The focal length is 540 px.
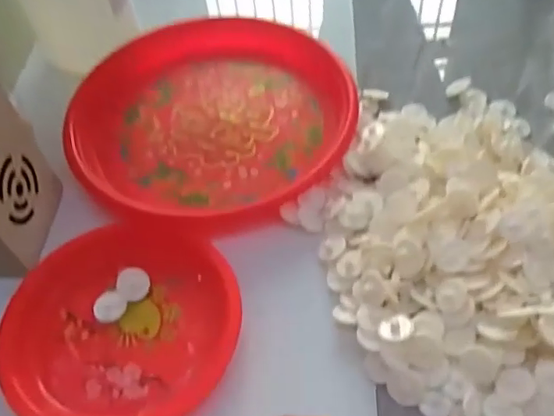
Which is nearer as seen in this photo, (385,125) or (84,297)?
(84,297)

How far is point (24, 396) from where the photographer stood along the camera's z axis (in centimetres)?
33.3

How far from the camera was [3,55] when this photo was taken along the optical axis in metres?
0.400

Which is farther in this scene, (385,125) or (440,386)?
(385,125)

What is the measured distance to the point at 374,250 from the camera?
362mm

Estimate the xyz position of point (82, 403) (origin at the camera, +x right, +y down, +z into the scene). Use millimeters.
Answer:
(-119, 120, 333)

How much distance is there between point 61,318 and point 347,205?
21.3 cm

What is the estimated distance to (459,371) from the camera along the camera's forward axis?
31.8cm

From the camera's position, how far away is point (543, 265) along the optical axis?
0.331 metres

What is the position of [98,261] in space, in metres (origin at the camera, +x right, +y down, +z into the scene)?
(-0.125, 0.037, 0.384)

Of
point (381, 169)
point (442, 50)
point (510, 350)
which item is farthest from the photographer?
point (442, 50)

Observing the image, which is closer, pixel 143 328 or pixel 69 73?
pixel 143 328

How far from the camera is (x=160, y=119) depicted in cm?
48.4

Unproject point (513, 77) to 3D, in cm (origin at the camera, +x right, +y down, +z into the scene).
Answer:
(21.6, -11.9, 49.2)

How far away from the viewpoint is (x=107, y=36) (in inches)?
23.24

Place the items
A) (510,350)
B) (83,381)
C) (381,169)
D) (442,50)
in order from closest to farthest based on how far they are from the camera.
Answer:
(510,350)
(83,381)
(381,169)
(442,50)

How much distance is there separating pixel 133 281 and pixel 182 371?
0.243 ft

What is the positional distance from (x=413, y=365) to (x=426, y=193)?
126mm

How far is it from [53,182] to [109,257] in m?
0.089

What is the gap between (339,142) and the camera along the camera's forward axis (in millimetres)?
441

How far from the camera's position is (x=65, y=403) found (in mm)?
331

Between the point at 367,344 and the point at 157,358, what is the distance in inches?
5.35

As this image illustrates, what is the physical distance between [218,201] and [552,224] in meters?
0.238
